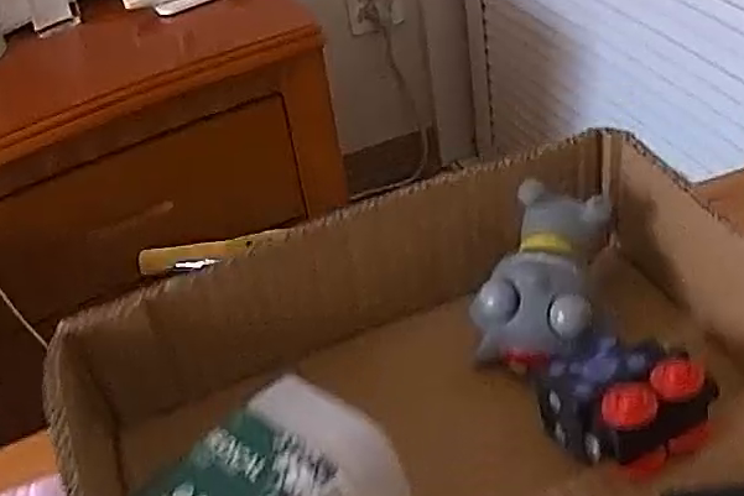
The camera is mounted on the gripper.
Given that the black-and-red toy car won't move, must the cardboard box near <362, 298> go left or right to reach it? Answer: right
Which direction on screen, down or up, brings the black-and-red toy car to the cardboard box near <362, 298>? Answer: up
